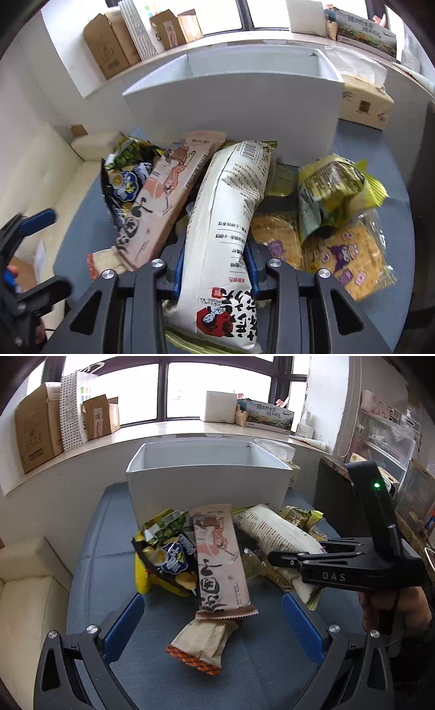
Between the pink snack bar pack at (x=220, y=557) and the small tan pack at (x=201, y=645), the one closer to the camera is the small tan pack.
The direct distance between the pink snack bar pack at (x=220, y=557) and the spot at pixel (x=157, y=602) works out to 10.4 centimetres.
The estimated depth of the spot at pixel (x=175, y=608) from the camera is 20.2 centimetres.
